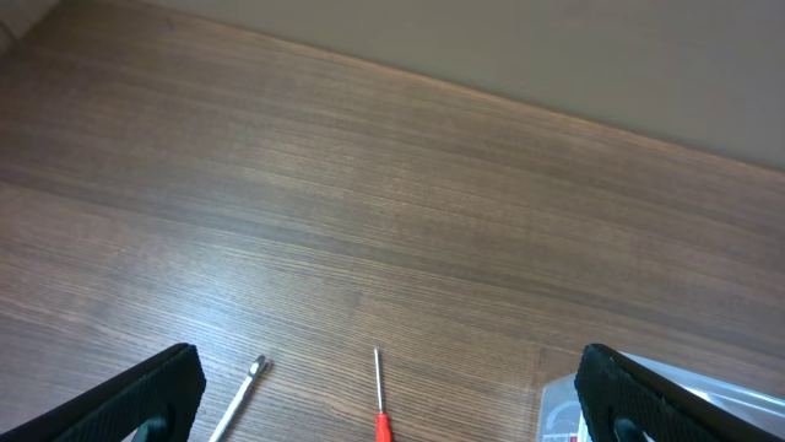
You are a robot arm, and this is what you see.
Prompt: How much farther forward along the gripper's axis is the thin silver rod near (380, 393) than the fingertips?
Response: Looking down the gripper's axis, the fingertips are behind the thin silver rod near (380, 393) by 6.1 in.

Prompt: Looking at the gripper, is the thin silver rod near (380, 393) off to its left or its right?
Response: The lateral correction needed for the thin silver rod near (380, 393) is to the left.

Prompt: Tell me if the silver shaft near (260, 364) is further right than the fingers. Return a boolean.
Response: False

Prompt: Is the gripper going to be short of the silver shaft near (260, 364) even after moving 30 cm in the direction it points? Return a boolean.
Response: False

